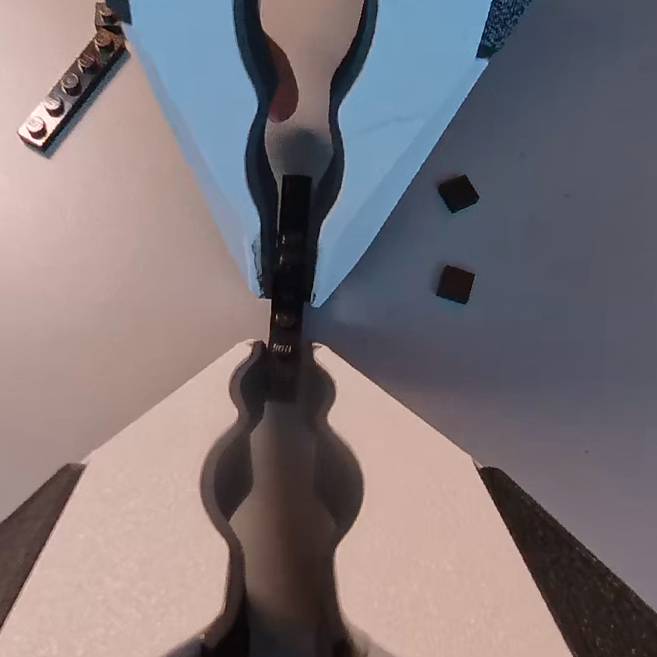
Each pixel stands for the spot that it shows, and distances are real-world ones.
Kindly provide the distance between point (x=639, y=123) and point (x=452, y=98). Round it. Tell me briefly.

Looks like 0.10 meters.

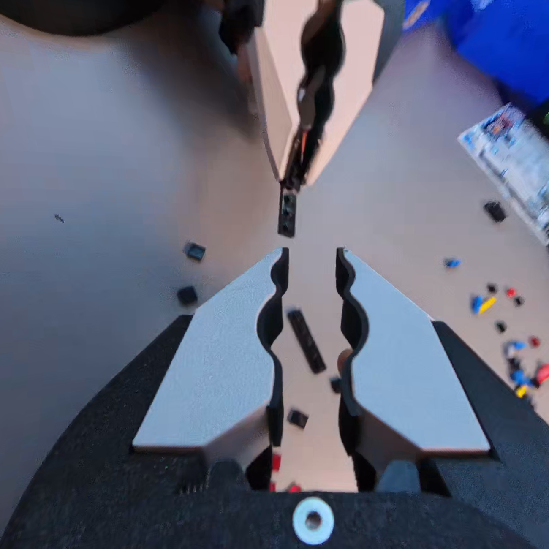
Kindly provide the distance between point (x=520, y=459) and point (x=212, y=451). Round it. Tell me briefly.

Looks like 0.06 meters.

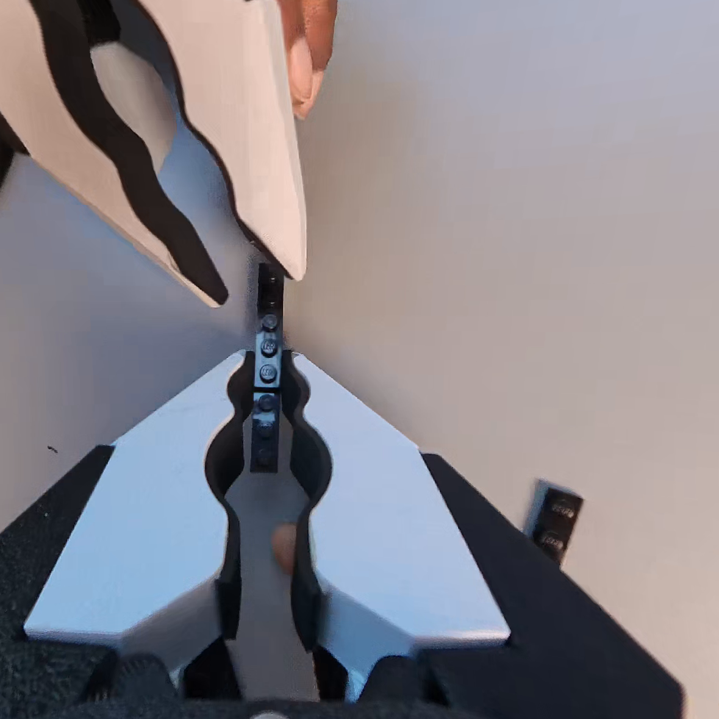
Kindly provide the distance between point (x=702, y=168) and point (x=141, y=466). Round it. Tell me briefly.

Looks like 0.14 meters.

